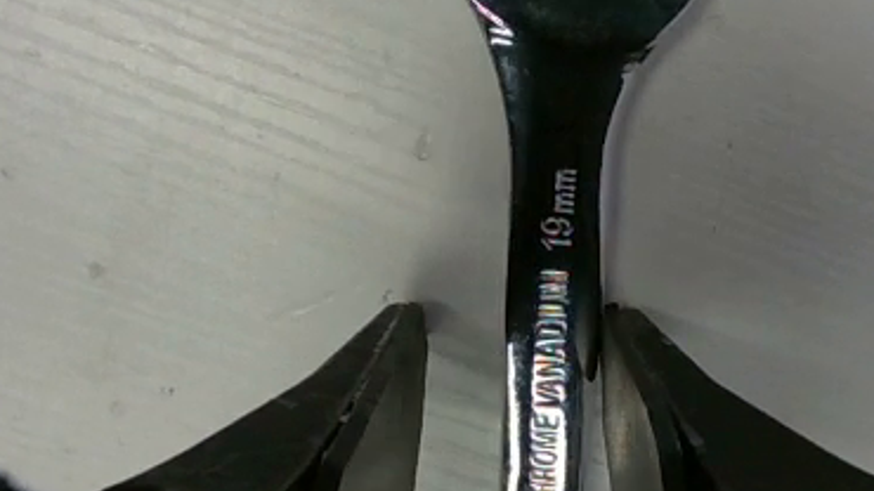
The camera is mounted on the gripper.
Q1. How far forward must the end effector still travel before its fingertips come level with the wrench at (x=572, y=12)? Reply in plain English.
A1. Ignoring sideways offset, the wrench at (x=572, y=12) is ahead of the fingertips along the gripper's pointing direction by 19 mm.

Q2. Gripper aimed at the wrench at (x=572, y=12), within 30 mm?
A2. no

